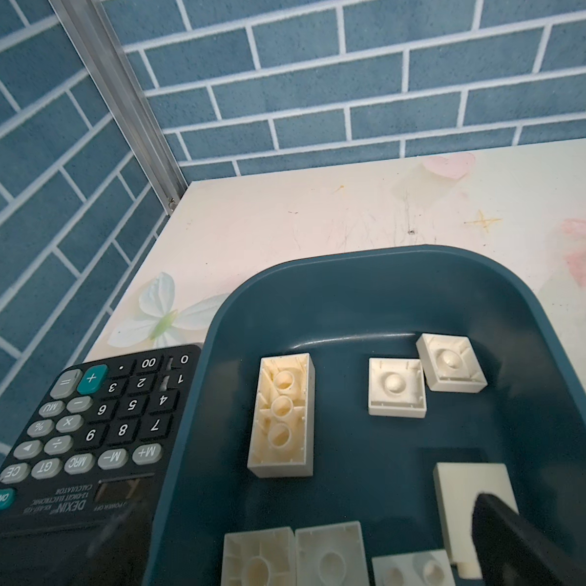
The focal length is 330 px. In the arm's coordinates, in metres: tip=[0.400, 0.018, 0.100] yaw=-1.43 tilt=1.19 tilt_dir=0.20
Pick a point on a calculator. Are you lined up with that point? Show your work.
Calculator: pixel (81, 431)
Spot straight below the gripper: (337, 543)
Gap right in the picture ≈ -0.159 m
Gap up in the picture ≈ 0.059 m
Picture right, in the arm's axes = (cos(yaw), sin(yaw)) = (cos(-1.43), sin(-1.43)) = (0.140, -0.990)
Picture up, in the arm's axes = (-sin(yaw), cos(yaw)) = (0.990, 0.140)
Move = gap right × picture right + gap up × picture up = -0.159 × (0.140, -0.990) + 0.059 × (0.990, 0.140) = (0.036, 0.166) m
Target = tip + move = (0.400, 0.018) + (0.036, 0.166) = (0.436, 0.184) m
Distance to move = √(0.036² + 0.166²) = 0.170 m
Lined up (within 0.02 m)? 0.170 ≥ 0.02, so no
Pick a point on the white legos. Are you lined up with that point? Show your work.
White legos: pixel (282, 416)
Spot straight below the gripper: (337, 543)
Gap right in the picture ≈ -0.027 m
Gap up in the picture ≈ 0.055 m
Picture right, in the arm's axes = (cos(yaw), sin(yaw)) = (cos(-1.43), sin(-1.43)) = (0.140, -0.990)
Picture up, in the arm's axes = (-sin(yaw), cos(yaw)) = (0.990, 0.140)
Move = gap right × picture right + gap up × picture up = -0.027 × (0.140, -0.990) + 0.055 × (0.990, 0.140) = (0.051, 0.034) m
Target = tip + move = (0.400, 0.018) + (0.051, 0.034) = (0.451, 0.052) m
Distance to move = √(0.051² + 0.034²) = 0.061 m
Lined up (within 0.02 m)? 0.061 ≥ 0.02, so no
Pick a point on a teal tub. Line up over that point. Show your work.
Teal tub: pixel (360, 283)
Spot straight below the gripper: (337, 543)
Gap right in the picture ≈ 0.024 m
Gap up in the picture ≈ 0.125 m
Picture right, in the arm's axes = (cos(yaw), sin(yaw)) = (cos(-1.43), sin(-1.43)) = (0.140, -0.990)
Picture up, in the arm's axes = (-sin(yaw), cos(yaw)) = (0.990, 0.140)
Move = gap right × picture right + gap up × picture up = 0.024 × (0.140, -0.990) + 0.125 × (0.990, 0.140) = (0.127, -0.006) m
Target = tip + move = (0.400, 0.018) + (0.127, -0.006) = (0.527, 0.012) m
Distance to move = √(0.127² + (-0.006)²) = 0.127 m
Lined up before the move (within 0.02 m)? 0.127 ≥ 0.02, so no
